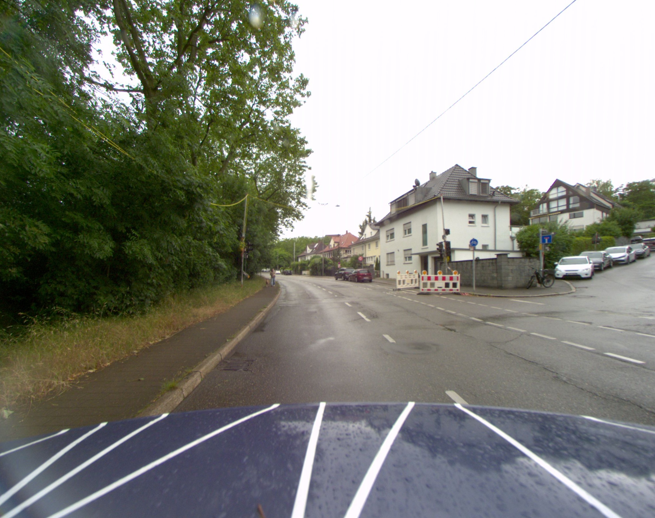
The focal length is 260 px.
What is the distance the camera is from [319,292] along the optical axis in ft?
59.9

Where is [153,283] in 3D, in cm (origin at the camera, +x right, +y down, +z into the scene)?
(-495, 70, 734)

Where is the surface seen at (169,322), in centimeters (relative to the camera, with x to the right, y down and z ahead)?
(-388, 156, 633)

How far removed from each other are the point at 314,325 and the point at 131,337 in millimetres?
4394

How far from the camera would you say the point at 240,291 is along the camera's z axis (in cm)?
1396

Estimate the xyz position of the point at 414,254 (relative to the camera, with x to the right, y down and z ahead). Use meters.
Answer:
(8.58, -0.41, 26.10)

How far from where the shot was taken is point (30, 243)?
3.85 metres

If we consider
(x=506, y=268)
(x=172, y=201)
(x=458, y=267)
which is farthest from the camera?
(x=458, y=267)

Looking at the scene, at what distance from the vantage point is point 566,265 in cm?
1830

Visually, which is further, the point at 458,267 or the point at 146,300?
the point at 458,267

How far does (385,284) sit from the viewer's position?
24164 millimetres

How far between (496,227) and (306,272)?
5220 cm

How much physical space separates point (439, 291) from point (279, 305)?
8617mm

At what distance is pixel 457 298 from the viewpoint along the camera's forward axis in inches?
531

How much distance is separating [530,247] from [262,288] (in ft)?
71.5

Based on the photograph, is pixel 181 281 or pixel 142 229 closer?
pixel 142 229

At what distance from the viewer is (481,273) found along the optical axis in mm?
15828

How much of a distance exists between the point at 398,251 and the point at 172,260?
1077 inches

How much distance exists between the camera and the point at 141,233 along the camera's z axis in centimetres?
572

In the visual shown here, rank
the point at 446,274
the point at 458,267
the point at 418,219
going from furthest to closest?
the point at 418,219, the point at 458,267, the point at 446,274

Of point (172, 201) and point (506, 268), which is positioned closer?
point (172, 201)

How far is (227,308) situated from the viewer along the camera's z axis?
31.5ft

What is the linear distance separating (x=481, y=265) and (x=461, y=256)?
16.2 ft
